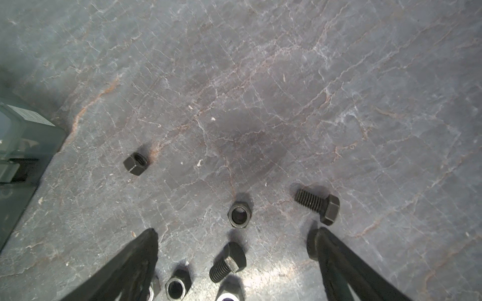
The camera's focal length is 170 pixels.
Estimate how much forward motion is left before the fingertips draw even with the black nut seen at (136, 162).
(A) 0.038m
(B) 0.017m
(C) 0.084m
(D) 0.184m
C
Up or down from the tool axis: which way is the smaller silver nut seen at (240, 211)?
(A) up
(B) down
B
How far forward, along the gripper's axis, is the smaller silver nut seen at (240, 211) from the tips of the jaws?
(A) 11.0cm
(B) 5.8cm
B
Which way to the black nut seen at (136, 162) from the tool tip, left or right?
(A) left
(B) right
A
